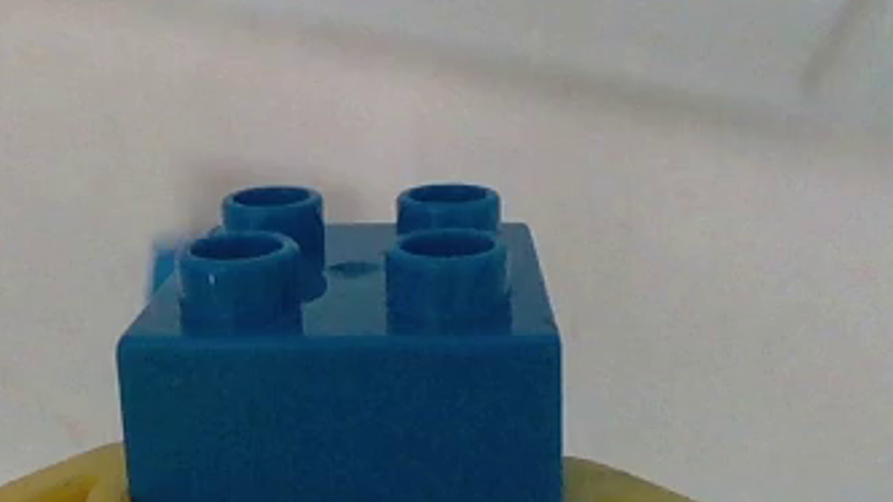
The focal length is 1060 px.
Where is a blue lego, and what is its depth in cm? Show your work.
Pixel: (341, 387)
Opposite edges: (130, 480), (561, 480)
Apparent size = 561 - 130 = 431 px
True size ~ 3.2 cm
Depth = focal length * true size / apparent size = 1060 * 3.2 / 431 = 7.9 cm
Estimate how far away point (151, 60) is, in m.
0.193
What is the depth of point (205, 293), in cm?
8.0
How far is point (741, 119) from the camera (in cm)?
17.6
